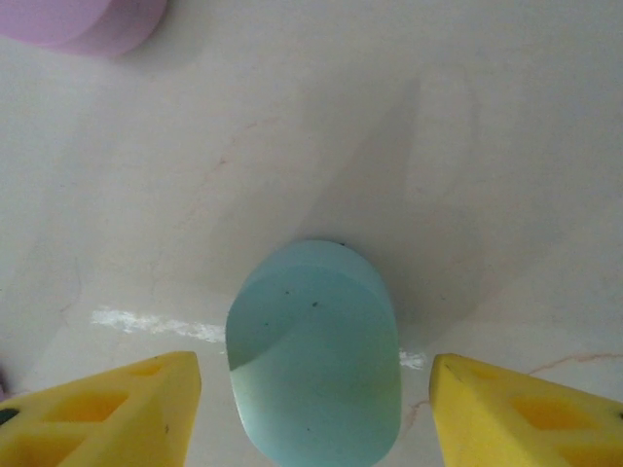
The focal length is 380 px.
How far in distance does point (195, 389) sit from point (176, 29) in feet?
0.286

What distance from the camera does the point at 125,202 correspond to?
0.107 metres

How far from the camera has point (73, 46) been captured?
0.077 meters

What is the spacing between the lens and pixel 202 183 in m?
0.103

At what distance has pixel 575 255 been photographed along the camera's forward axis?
0.098 metres

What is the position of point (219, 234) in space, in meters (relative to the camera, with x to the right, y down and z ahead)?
(-0.025, 0.000, 0.107)

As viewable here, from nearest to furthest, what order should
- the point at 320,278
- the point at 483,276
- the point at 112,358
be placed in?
1. the point at 320,278
2. the point at 483,276
3. the point at 112,358

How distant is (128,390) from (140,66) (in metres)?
0.076

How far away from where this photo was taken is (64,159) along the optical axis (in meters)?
0.105

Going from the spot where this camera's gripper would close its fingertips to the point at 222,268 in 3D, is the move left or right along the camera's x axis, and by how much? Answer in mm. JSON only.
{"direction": "left", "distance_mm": 26}

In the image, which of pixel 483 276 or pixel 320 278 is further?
pixel 483 276

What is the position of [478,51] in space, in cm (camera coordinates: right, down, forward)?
(3.9, -4.2, 8.7)

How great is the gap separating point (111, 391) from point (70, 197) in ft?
0.208

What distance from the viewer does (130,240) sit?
11.0 centimetres

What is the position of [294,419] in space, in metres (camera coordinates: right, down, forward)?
(-0.004, 0.044, 0.089)

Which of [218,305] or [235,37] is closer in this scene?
[235,37]

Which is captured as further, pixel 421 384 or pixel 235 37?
pixel 421 384

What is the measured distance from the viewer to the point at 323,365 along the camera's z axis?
84 mm

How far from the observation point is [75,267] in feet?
0.377

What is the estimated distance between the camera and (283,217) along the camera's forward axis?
103mm

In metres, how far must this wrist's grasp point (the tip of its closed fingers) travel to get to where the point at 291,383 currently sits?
0.009

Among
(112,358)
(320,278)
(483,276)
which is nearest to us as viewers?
(320,278)

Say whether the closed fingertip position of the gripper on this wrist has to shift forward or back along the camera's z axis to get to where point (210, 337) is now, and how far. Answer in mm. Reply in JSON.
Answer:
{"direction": "forward", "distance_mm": 23}

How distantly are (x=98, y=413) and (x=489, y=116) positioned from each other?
0.345 ft

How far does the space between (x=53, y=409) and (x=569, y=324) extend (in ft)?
0.397

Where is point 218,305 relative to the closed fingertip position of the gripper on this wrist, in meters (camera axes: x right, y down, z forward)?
(-0.028, -0.012, 0.019)

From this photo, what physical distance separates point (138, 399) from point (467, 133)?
0.296ft
